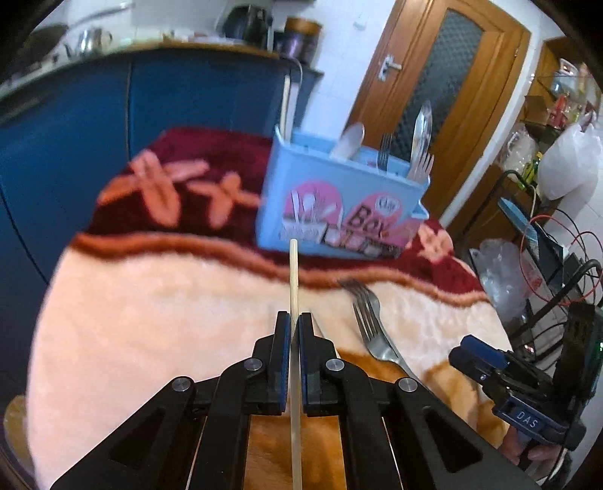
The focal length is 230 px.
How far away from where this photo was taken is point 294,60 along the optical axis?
0.853 meters

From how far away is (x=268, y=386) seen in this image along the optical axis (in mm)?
74

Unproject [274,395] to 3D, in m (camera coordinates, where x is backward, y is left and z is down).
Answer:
(-0.069, 0.008, 0.047)

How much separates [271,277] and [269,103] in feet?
3.510

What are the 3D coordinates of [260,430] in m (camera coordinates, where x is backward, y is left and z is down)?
(-0.120, 0.023, 0.112)

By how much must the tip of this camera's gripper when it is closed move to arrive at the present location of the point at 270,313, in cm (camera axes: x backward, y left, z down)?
(-5.0, 2.1, 0.9)

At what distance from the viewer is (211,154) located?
0.332m

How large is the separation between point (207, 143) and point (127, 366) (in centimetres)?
36.9

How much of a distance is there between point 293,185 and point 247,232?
3.19 inches

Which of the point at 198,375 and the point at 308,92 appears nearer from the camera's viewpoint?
the point at 198,375

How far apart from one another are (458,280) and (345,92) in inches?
55.28

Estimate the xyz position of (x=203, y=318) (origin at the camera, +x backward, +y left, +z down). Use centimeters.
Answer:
(-16.1, 6.9, 4.5)

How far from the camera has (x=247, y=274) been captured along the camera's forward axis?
20.0cm

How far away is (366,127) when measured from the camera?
1.208 m

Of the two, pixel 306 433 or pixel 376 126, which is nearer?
pixel 306 433

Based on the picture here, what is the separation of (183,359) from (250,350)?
49 millimetres

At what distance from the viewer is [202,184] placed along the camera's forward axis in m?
0.272

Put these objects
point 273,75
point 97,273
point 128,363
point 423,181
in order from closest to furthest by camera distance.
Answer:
point 128,363
point 97,273
point 423,181
point 273,75

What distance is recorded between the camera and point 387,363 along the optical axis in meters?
0.177

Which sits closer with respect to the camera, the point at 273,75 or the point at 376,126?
the point at 273,75

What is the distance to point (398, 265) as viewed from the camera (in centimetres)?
27.3

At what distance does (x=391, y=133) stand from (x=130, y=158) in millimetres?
1335

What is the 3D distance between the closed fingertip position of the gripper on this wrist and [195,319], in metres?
0.081

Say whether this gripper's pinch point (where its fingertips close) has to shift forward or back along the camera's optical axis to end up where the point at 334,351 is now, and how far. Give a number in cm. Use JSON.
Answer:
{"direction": "back", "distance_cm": 3.9}

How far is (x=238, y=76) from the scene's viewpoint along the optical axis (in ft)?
2.127

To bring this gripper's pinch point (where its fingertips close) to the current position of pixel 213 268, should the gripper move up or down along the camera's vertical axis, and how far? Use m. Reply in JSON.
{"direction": "up", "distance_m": 0.026}

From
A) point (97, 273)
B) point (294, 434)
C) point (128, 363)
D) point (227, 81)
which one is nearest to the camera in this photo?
point (294, 434)
